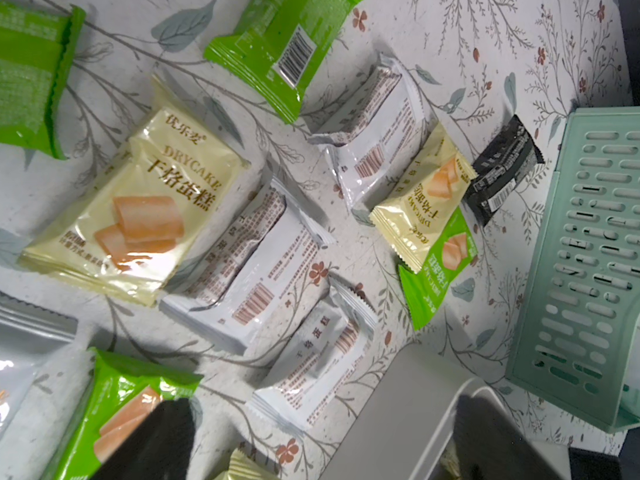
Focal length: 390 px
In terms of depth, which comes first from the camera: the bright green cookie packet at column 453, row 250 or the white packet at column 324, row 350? The white packet
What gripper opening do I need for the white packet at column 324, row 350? Approx. 4.0 centimetres
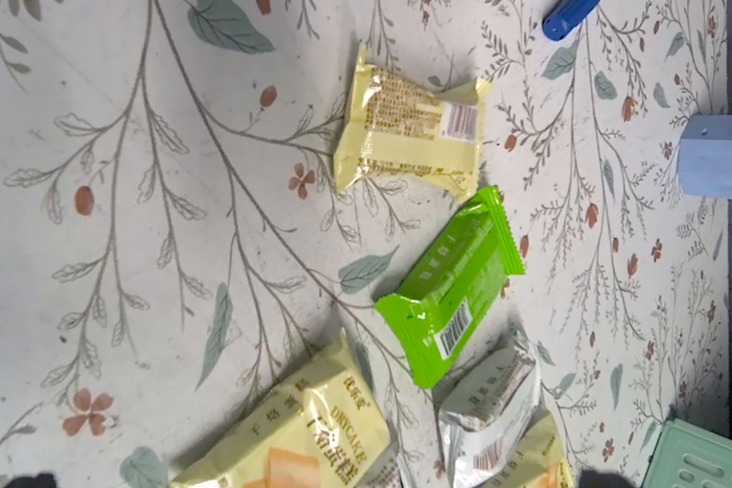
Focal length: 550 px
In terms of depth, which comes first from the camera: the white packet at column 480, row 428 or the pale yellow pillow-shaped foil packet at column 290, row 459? The pale yellow pillow-shaped foil packet
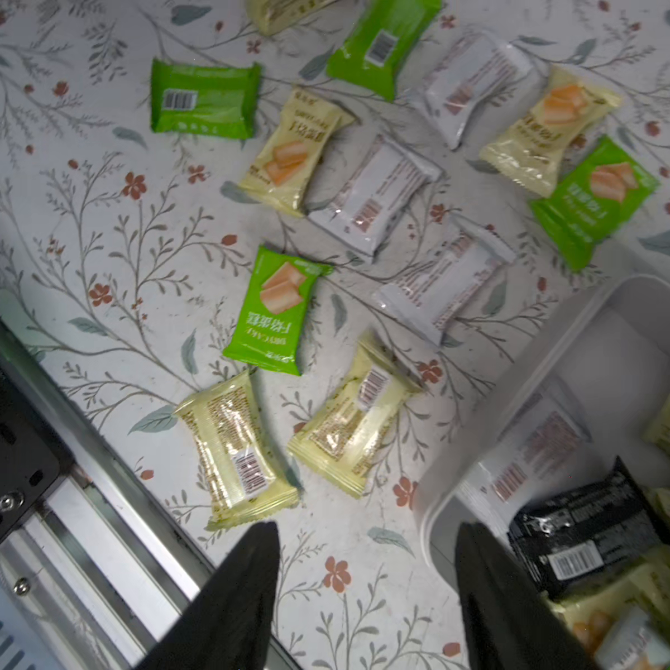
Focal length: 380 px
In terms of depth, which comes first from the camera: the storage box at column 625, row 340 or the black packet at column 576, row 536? The black packet
